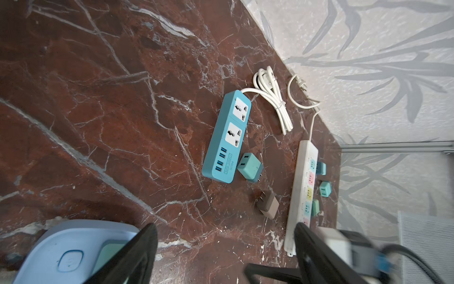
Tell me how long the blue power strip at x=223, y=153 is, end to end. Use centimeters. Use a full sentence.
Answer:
Physically, the blue power strip at x=223, y=153 is about 16.0 centimeters in length.
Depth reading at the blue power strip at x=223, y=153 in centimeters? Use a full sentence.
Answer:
The camera is separated from the blue power strip at x=223, y=153 by 27.1 centimeters.
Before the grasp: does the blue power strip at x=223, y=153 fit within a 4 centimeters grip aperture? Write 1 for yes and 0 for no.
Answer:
0
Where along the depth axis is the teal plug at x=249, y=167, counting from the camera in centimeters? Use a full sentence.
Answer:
The range from the camera to the teal plug at x=249, y=167 is 32.0 centimeters.
